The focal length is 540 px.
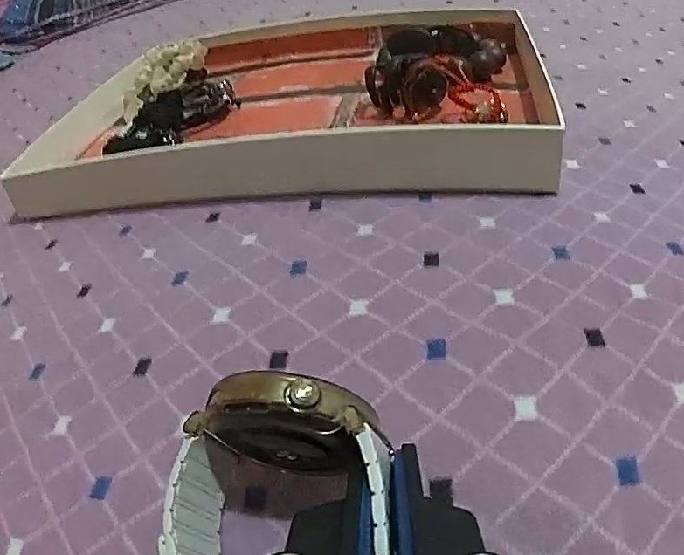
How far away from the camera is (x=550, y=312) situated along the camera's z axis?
0.181m

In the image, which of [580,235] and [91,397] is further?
[580,235]

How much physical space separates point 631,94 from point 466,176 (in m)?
0.184

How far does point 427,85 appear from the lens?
308 mm

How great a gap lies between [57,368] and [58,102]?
1.552 feet

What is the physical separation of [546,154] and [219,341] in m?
0.162

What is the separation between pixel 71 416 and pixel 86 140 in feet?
0.918

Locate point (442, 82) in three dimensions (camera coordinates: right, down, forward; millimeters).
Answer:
(59, -119, 308)

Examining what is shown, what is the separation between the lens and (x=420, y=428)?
15.4 centimetres

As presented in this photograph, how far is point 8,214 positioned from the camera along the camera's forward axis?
1.095 feet

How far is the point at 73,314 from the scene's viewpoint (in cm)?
22.5

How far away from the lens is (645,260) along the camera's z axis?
0.195 m

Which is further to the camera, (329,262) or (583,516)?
(329,262)

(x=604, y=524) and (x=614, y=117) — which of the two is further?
(x=614, y=117)

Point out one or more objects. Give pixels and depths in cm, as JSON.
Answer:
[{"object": "tray", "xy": [287, 177], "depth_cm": 26.4}, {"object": "watch", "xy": [280, 437], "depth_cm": 12.7}]

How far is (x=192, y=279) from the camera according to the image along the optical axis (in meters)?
0.230

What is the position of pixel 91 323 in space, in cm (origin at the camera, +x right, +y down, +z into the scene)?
(-11.0, 1.8, 21.8)

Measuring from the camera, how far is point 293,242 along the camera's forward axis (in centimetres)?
23.8
